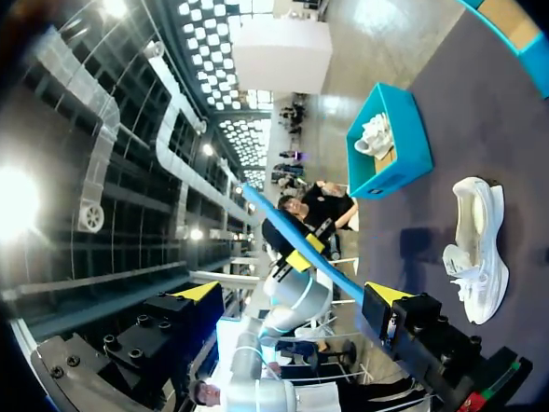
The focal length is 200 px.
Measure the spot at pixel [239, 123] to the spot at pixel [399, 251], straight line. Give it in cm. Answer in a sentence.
As the crow flies, the spot at pixel [239, 123] to the spot at pixel [399, 251] is 807 centimetres.

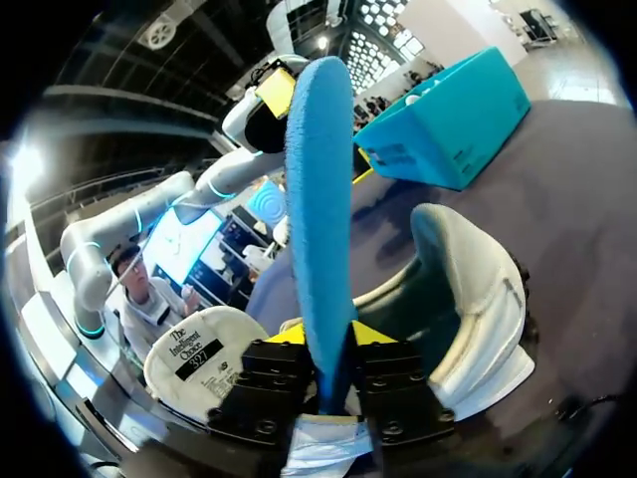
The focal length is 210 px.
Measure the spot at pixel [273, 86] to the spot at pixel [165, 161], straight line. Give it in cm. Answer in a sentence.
As the crow flies, the spot at pixel [273, 86] to the spot at pixel [165, 161] is 726 centimetres.

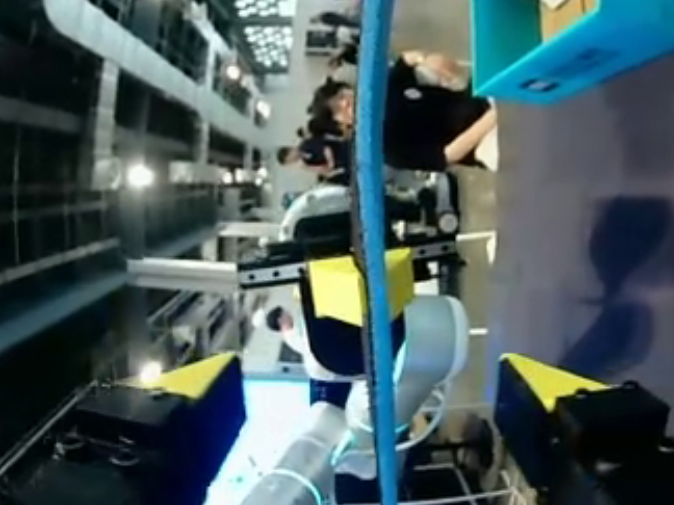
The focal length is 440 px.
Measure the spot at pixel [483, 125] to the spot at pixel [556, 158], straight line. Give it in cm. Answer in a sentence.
As the crow flies, the spot at pixel [483, 125] to the spot at pixel [556, 158] is 96 centimetres.

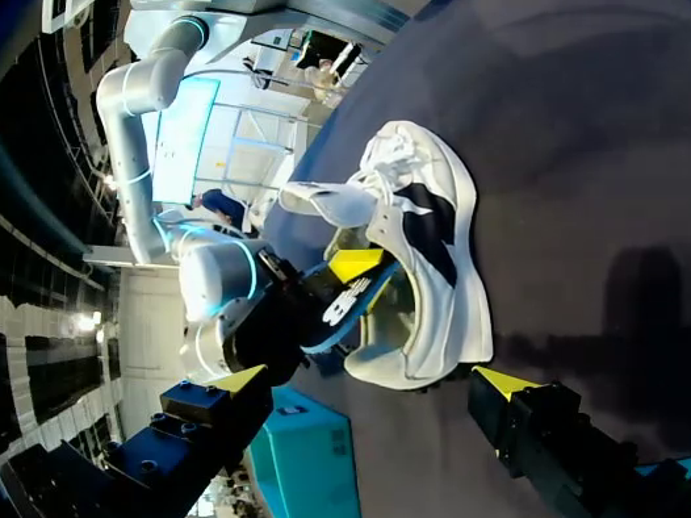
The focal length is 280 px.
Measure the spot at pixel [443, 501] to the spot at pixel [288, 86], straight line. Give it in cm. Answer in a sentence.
As the crow flies, the spot at pixel [443, 501] to the spot at pixel [288, 86] is 350 centimetres.

